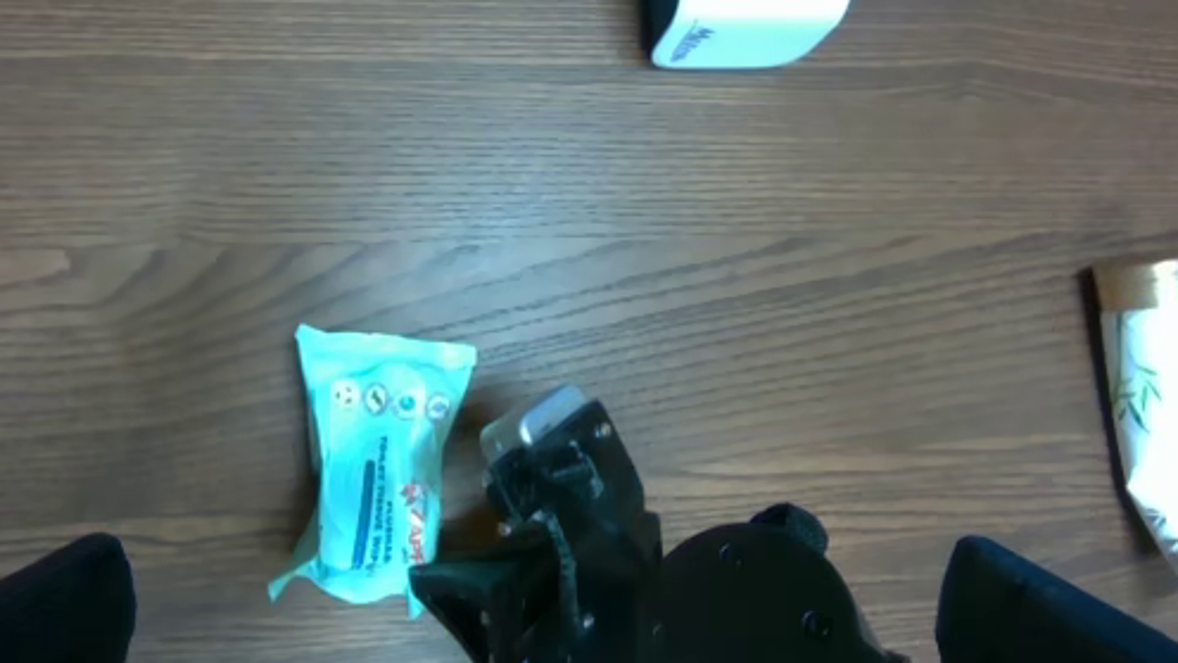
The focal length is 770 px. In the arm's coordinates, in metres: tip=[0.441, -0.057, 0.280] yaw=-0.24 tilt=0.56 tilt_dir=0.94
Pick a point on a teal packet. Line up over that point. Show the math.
Teal packet: pixel (385, 383)
Going straight down, the gripper lands at: (389, 412)
Error right in the image: about -0.002 m
Error up in the image: about 0.013 m
Image right, in the arm's axes = (cos(yaw), sin(yaw)) = (cos(-0.24), sin(-0.24)) = (0.971, -0.238)
Image up, in the arm's axes = (-sin(yaw), cos(yaw)) = (0.238, 0.971)
Move = error right * image right + error up * image up = -0.002 * (0.971, -0.238) + 0.013 * (0.238, 0.971) = (0.001, 0.013) m
New position = tip + move = (0.441, -0.057) + (0.001, 0.013) = (0.442, -0.044) m
Distance to move = sqrt(0.001^2 + 0.013^2) = 0.013 m
Lined up already (within 0.02 m)? 0.013 < 0.02, so yes
